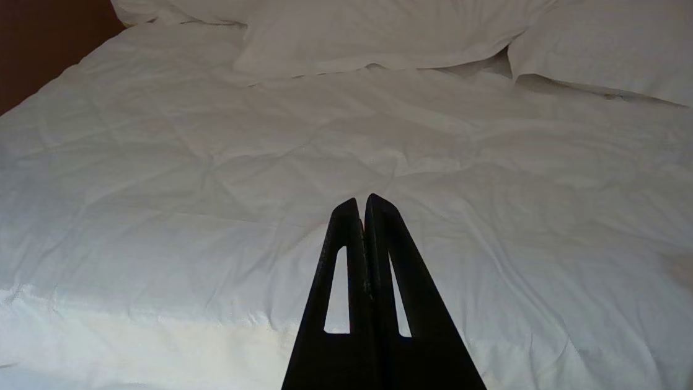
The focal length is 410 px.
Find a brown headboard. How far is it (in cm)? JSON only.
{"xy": [5, 42], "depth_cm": 158.0}
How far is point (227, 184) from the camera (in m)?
0.640
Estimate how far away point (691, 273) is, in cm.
49.7
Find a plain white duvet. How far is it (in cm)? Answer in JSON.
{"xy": [131, 205], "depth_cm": 60.8}
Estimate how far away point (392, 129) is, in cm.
74.9
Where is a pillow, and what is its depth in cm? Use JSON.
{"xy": [310, 36], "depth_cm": 91.3}
